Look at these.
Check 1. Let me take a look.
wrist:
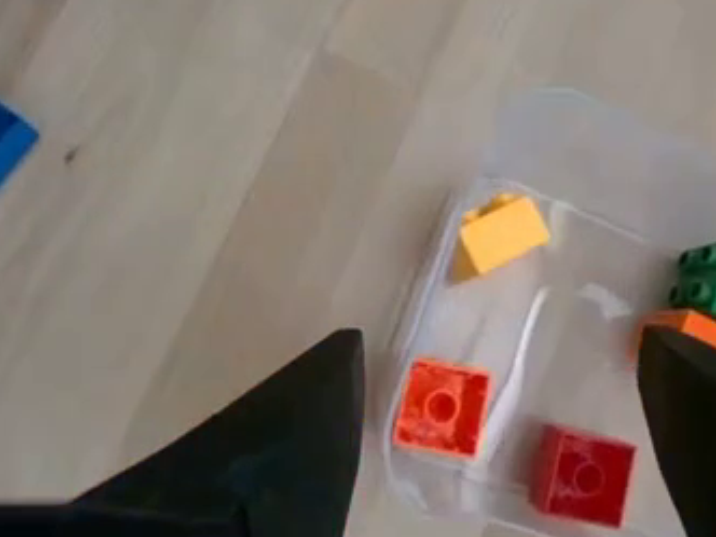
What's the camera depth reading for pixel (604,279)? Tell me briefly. 29.7 centimetres or so.
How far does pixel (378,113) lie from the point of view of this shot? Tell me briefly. The depth is 29.2 centimetres.
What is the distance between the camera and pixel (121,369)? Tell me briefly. 27.1 centimetres from the camera.
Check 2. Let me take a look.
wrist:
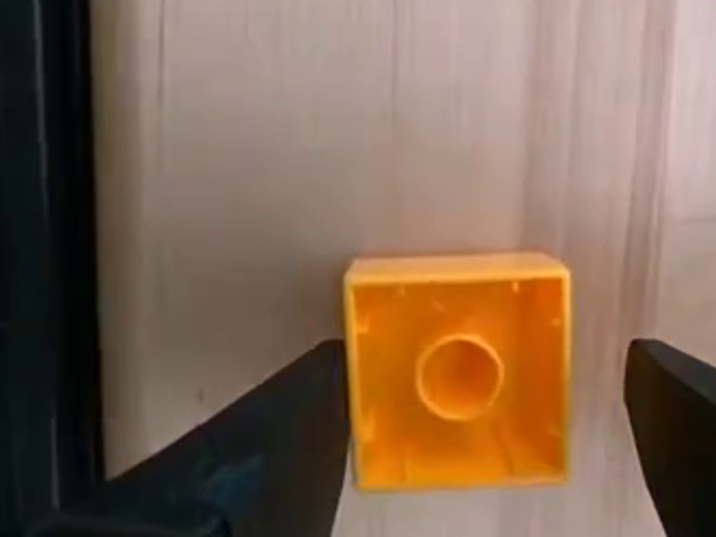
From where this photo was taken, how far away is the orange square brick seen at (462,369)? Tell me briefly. Estimated at 10.1 centimetres.
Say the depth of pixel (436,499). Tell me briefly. Close to 12.9 centimetres.
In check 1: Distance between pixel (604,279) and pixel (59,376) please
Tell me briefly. roughly 22.0 centimetres
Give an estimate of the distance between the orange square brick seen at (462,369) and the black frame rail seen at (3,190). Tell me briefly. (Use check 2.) I'd say 8.2 centimetres.
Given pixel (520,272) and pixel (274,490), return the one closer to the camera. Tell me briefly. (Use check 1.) That would be pixel (274,490).
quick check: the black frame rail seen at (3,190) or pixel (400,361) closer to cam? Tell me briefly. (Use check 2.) The nearer one is pixel (400,361).
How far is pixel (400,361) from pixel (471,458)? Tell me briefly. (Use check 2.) Roughly 1.8 centimetres in a straight line.
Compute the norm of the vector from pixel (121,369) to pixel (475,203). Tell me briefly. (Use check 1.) roughly 15.3 centimetres
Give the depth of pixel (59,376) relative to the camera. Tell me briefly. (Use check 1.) 26.9 centimetres from the camera.
